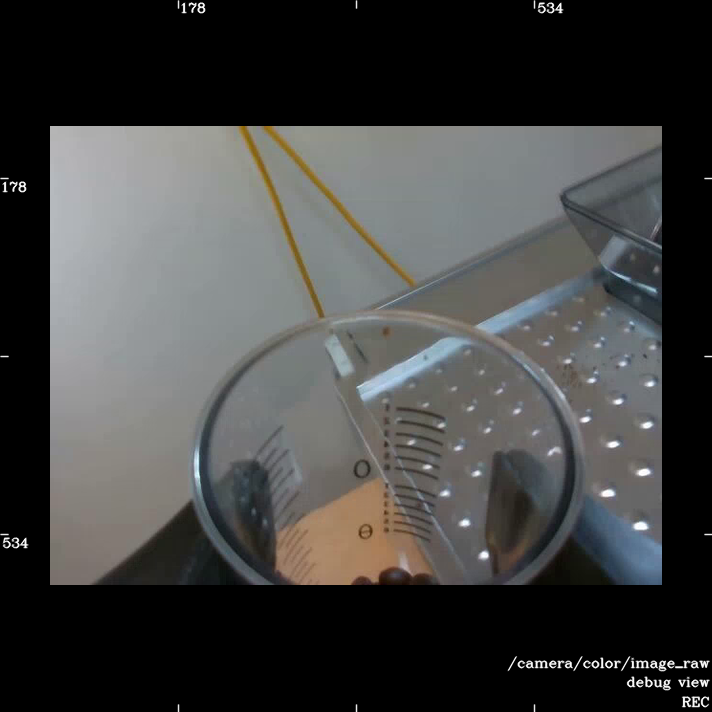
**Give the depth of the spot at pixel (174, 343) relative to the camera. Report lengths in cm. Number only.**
101.5

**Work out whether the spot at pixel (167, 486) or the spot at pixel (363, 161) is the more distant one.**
spot at pixel (167, 486)

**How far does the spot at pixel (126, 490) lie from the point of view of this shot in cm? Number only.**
114.5

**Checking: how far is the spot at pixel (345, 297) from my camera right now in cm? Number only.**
107.5

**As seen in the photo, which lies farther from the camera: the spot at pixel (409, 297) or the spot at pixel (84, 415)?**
spot at pixel (84, 415)

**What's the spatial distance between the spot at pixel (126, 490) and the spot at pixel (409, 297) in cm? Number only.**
96.2

